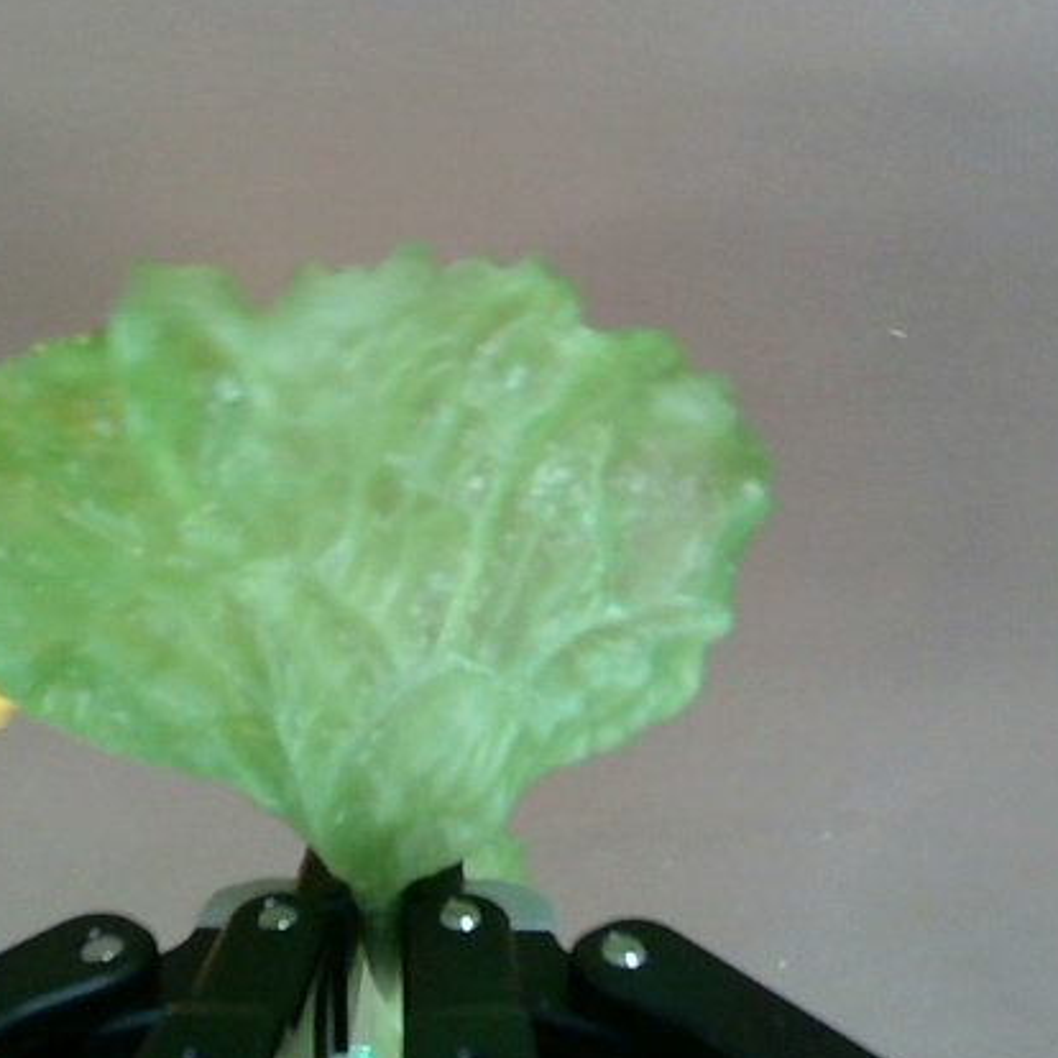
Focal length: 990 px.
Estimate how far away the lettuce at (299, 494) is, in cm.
12.7
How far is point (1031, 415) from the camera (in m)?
0.404
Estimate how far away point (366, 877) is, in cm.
12.8
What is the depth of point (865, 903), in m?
0.555
